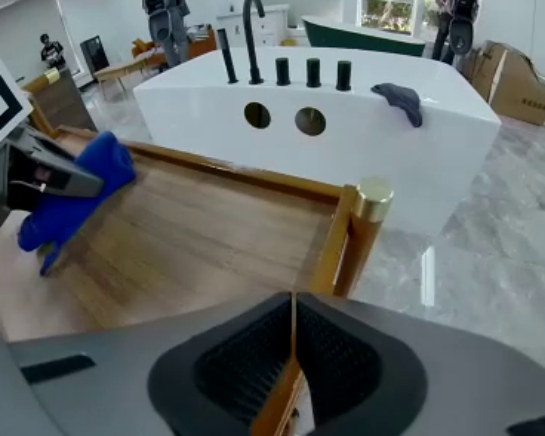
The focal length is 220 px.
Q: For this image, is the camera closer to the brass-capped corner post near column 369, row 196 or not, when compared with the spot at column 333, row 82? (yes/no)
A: Yes.
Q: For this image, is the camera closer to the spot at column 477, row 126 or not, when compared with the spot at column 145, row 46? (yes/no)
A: Yes.
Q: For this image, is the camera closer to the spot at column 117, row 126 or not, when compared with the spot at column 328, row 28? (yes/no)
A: No.
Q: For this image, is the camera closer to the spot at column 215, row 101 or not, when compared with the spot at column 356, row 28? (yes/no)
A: Yes.
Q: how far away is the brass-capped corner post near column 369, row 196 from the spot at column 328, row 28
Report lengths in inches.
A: 88.2
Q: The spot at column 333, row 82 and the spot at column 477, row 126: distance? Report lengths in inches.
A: 18.4
